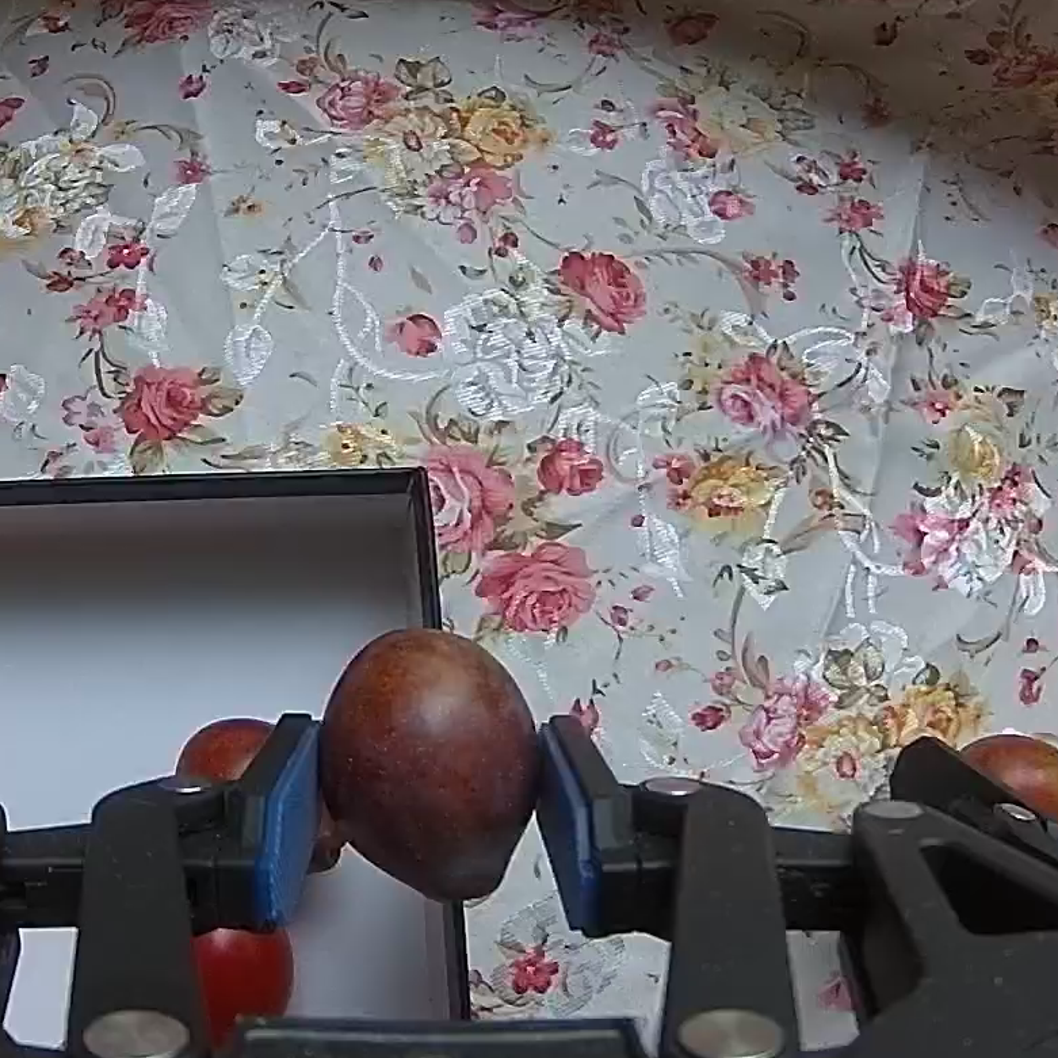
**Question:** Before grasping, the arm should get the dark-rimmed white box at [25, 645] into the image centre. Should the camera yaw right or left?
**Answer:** left

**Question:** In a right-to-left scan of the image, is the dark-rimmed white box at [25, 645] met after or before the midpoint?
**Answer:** after

